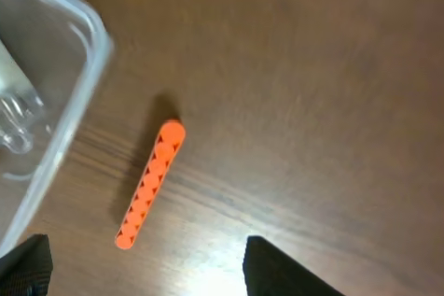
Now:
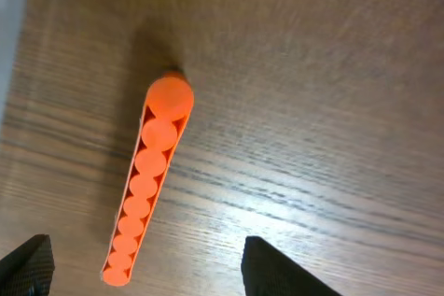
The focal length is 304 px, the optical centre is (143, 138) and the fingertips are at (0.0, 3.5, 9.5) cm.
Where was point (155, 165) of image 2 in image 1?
[159, 169]
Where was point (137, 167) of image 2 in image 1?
[149, 169]
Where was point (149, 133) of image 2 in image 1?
[159, 150]
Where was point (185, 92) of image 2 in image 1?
[180, 131]
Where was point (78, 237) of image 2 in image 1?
[101, 217]
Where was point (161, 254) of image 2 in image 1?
[153, 234]
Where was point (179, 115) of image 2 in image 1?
[176, 142]
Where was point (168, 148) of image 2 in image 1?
[167, 160]
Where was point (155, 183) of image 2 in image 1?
[158, 179]
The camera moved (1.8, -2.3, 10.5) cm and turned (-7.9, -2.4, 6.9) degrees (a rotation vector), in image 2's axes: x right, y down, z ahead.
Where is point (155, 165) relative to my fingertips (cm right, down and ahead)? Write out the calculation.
Same point in image 1: (159, 169)
Lens distortion: small
Without the rotation = (159, 169) rotated by (7.9, 2.4, -6.9) degrees = (173, 124)
Shift in y = 124 - 165 = -41 px
Pixels from centre = 124 - 138 = -14 px
Depth = (focal length · move down - pixels from centre · move ahead) / shift = (304 · (-2.3) - (-14) · 10.5) / (-41) = (-699.2 - (-147)) / (-41) = -552.2 / (-41) = 13.5 cm
Right of the camera = (x - centre x) · depth / focal length = (155 - 143) · 13.5 / 304 = 0.5 cm
Down from the camera = (y - centre y) · depth / focal length = (165 - 138) · 13.5 / 304 = 1.2 cm
Offset = (right, down, depth) - fingertips = (0.5, 1.2, 13.5) - (0.0, 3.5, 9.5) = (0.5, -2.3, 4.0) cm
Between the fingers? no
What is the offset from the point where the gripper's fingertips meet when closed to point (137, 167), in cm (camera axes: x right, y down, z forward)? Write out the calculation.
Same point in image 1: (149, 169)
Lens distortion: small
Without the rotation = (149, 169) rotated by (7.9, 2.4, -6.9) degrees = (163, 125)
Shift in y = 125 - 167 = -42 px
Pixels from centre = 125 - 138 = -13 px
Depth = (focal length · move down - pixels from centre · move ahead) / shift = (304 · (-2.3) - (-13) · 10.5) / (-42) = (-699.2 - (-136.5)) / (-42) = -562.7 / (-42) = 13.4 cm
Right of the camera = (x - centre x) · depth / focal length = (137 - 143) · 13.4 / 304 = -0.3 cm
Down from the camera = (y - centre y) · depth / focal length = (167 - 138) · 13.4 / 304 = 1.3 cm
Offset = (right, down, depth) - fingertips = (-0.3, 1.3, 13.4) - (0.0, 3.5, 9.5) = (-0.3, -2.2, 3.9) cm
Between the fingers? no
